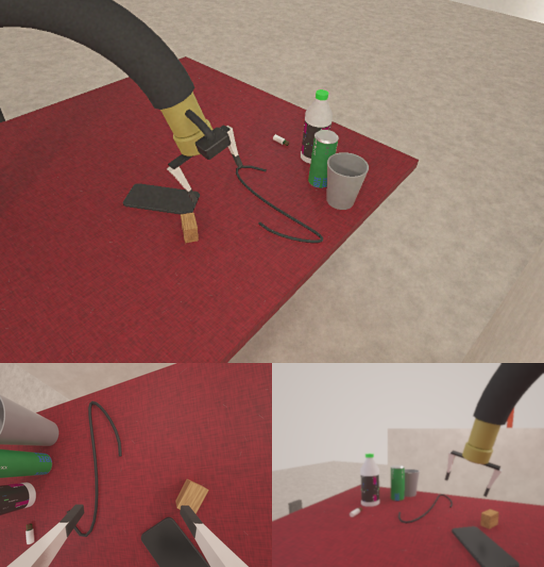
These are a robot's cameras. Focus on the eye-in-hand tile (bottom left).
The camera is separated from the phone located at (172, 546) by 8.1 inches.
The distance from the camera to the cup located at (24, 426) comes out to 8.2 inches.
Measured from the camera, the block located at (191, 495) is 6.7 inches away.
Out of the plug located at (30, 533) and the spot at pixel (155, 509), closest to the camera is the spot at pixel (155, 509).
In the real scene, the plug located at (30, 533) and the can located at (23, 463) are separated by 7.7 inches, point to point.
